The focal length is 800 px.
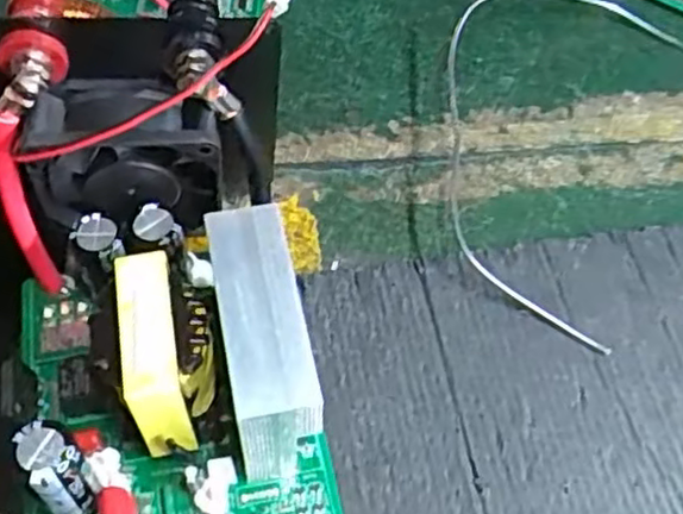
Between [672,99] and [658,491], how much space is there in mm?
182

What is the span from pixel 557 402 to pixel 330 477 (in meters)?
0.081

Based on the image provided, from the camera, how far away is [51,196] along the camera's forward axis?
0.270m

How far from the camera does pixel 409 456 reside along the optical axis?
0.863 feet

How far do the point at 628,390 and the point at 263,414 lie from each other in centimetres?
13.4

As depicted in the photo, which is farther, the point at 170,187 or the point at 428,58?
the point at 428,58

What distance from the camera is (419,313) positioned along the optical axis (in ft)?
0.962

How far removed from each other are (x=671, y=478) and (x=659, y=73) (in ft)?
0.633

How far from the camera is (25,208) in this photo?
265 millimetres

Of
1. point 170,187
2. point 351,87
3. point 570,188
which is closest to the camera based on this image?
point 170,187

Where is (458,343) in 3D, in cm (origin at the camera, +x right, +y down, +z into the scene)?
(4.2, 3.1, 28.5)

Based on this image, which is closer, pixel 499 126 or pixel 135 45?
pixel 135 45

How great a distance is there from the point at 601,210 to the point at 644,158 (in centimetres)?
3.7

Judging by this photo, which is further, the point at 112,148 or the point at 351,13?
the point at 351,13

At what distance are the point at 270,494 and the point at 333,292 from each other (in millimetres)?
79

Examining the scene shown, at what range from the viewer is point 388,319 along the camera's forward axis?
0.955ft

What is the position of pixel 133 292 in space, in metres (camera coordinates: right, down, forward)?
(-0.059, 0.010, 0.228)

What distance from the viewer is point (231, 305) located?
0.757ft

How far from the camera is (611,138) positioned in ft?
1.129

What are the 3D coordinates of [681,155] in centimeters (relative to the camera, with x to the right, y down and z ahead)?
(14.2, -4.3, 34.1)

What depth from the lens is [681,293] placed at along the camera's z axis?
29.5cm

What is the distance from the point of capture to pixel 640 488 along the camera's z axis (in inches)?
10.18

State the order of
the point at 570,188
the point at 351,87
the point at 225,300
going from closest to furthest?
the point at 225,300
the point at 570,188
the point at 351,87
